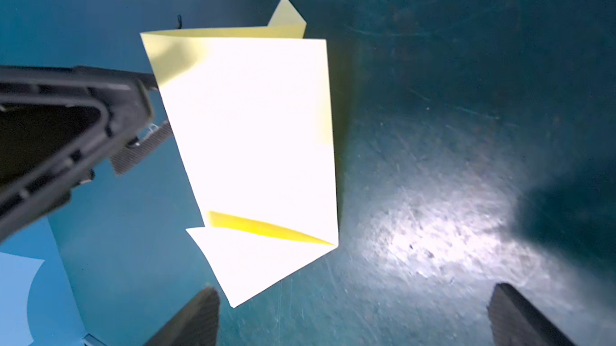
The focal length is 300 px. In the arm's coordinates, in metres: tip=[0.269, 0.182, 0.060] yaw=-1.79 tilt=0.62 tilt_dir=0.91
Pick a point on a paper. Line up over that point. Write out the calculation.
Paper: pixel (244, 81)
Going straight down, the gripper lands at: (401, 232)
Error right in the picture ~ -0.067 m
Error up in the picture ~ 0.063 m
Picture right, in the arm's axes = (cos(yaw), sin(yaw)) = (cos(-1.79), sin(-1.79)) = (-0.217, -0.976)
Picture up, in the arm's axes = (-sin(yaw), cos(yaw)) = (0.976, -0.217)
Move = error right * picture right + error up * picture up = -0.067 * (-0.217, -0.976) + 0.063 * (0.976, -0.217) = (0.076, 0.052) m
Target = tip + move = (0.269, 0.182) + (0.076, 0.052) = (0.345, 0.234) m
Length of the move = sqrt(0.076**2 + 0.052**2) = 0.092 m
Lined up already (within 0.02 m)? 0.092 >= 0.02, so no
